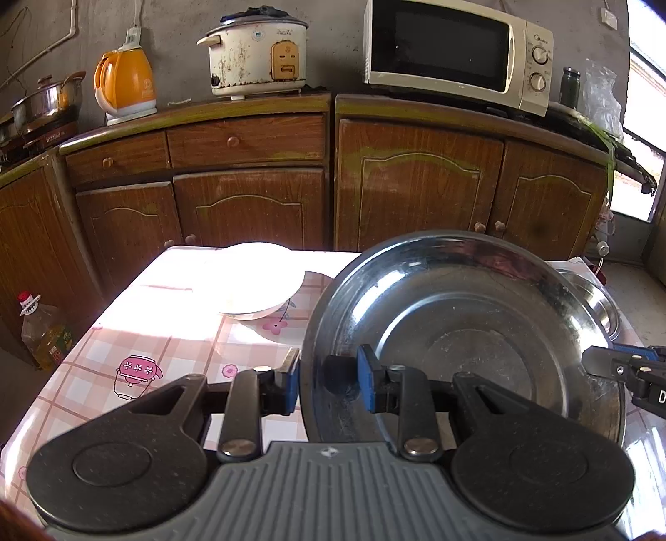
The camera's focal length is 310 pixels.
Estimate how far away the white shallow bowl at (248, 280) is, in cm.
42.7
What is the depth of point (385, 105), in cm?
53.2
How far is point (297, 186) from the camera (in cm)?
65.9
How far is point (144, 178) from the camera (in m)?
0.635
